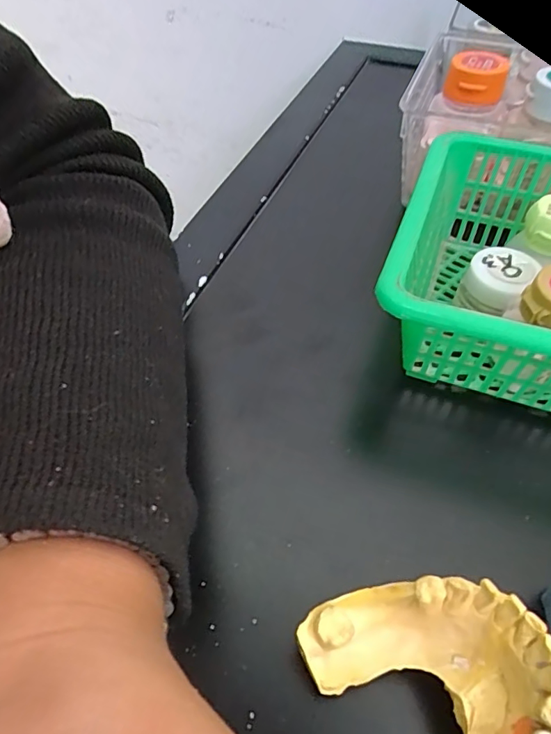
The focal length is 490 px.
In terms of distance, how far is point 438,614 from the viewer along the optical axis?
137 mm

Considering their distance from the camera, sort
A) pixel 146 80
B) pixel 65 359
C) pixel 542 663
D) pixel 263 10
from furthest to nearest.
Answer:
pixel 146 80
pixel 263 10
pixel 65 359
pixel 542 663

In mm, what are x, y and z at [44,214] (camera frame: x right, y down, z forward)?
(-78, -52, 165)

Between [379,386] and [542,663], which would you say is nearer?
[542,663]

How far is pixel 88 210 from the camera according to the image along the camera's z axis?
17.2cm

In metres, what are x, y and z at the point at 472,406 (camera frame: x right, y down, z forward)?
(0.086, 0.017, 0.212)

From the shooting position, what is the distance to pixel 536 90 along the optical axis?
235mm

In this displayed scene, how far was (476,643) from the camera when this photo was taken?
135 millimetres

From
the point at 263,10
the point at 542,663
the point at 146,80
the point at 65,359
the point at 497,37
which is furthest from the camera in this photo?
the point at 146,80

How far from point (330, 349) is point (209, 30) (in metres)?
0.430

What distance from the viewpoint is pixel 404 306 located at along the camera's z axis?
16.9 centimetres

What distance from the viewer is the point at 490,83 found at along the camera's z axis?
24.0cm

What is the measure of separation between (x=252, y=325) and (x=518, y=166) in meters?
0.153

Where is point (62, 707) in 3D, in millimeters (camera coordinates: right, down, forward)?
(-30, 47, 68)

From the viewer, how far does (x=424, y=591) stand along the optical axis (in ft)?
0.442

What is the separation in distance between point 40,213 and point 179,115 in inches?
22.57

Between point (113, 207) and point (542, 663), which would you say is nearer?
point (542, 663)

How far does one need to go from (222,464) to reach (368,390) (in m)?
0.075

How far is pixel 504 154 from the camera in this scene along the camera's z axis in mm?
235

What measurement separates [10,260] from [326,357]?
0.132 m

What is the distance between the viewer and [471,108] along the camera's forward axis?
25.9cm

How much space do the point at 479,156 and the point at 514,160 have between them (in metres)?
0.016

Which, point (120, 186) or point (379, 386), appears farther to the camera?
point (379, 386)
